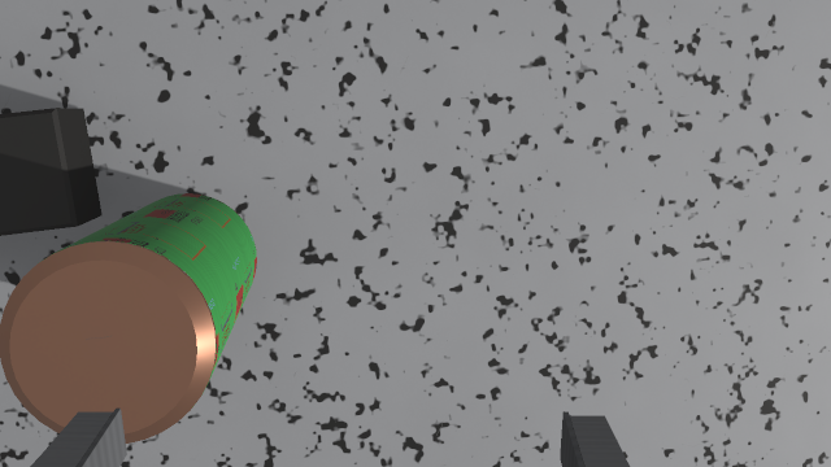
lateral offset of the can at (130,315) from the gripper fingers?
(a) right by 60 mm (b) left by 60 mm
(b)
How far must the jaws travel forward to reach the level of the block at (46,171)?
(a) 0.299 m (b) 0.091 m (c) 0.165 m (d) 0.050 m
(c)
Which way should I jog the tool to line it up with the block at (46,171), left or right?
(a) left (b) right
(a)
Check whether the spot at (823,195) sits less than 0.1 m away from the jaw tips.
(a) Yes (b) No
(b)
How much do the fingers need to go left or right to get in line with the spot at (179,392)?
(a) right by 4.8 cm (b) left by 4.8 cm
(b)
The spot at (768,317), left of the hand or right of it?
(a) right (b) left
(a)
